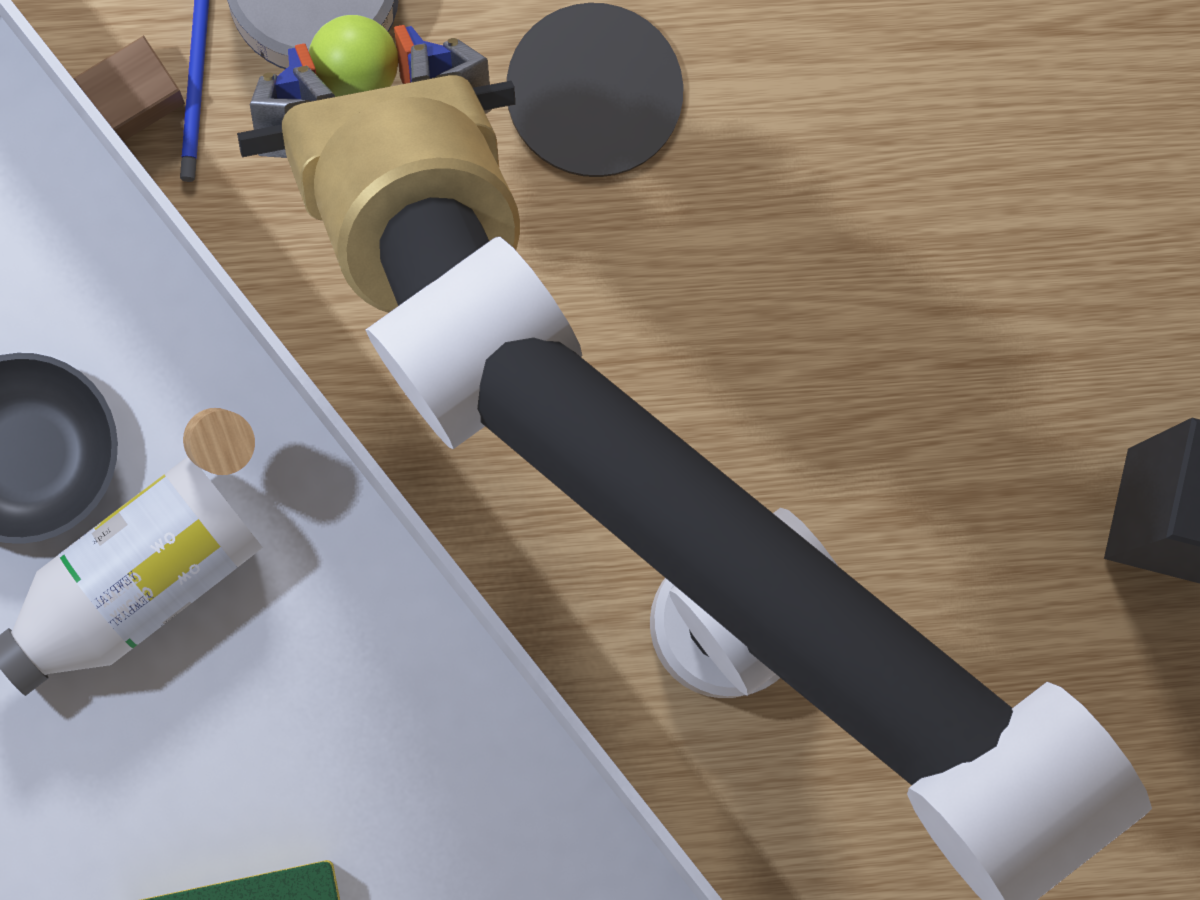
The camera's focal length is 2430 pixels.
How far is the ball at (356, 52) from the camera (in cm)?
106.7
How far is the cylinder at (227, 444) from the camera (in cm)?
111.1
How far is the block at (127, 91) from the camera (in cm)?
116.9
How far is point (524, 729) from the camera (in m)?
1.173
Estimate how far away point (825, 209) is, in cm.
122.0
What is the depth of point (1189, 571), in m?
1.175
